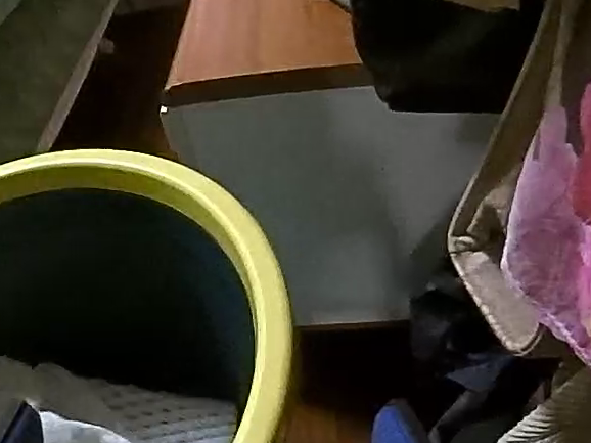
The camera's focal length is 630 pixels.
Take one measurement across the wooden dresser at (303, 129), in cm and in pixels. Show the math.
Actual span ~ 39.4 cm
Edge pixels: (187, 13), (438, 262)
Span in pixels = sqrt((438 - 187)**2 + (262 - 13)**2) = 354 px
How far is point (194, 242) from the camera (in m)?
0.281
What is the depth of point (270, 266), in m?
0.230
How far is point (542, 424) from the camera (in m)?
0.291
